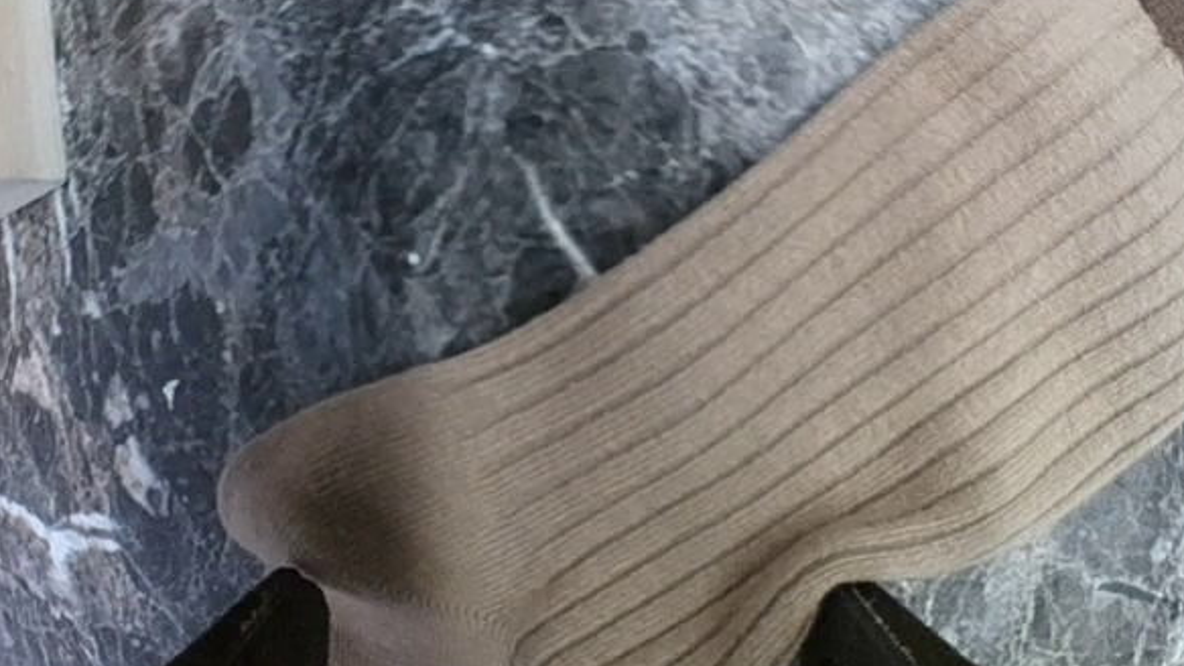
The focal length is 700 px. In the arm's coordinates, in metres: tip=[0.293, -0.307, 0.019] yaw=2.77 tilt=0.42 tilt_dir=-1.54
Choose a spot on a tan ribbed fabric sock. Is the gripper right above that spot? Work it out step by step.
Tan ribbed fabric sock: at (937, 319)
Where the gripper would land: (566, 598)
Gap right in the picture ≈ 0.053 m
Gap up in the picture ≈ 0.041 m
Picture right, in the arm's axes = (cos(yaw), sin(yaw)) = (cos(2.77), sin(2.77)) = (-0.932, 0.363)
Picture up, in the arm's axes = (-sin(yaw), cos(yaw)) = (-0.363, -0.932)
Move = gap right · picture right + gap up · picture up = 0.053 · (-0.932, 0.363) + 0.041 · (-0.363, -0.932) = (-0.064, -0.019) m
New position = tip + move = (0.293, -0.307) + (-0.064, -0.019) = (0.229, -0.326) m
Distance to move = √((-0.064)² + (-0.019)²) = 0.067 m
Lined up (within 0.02 m)? 0.067 ≥ 0.02, so no
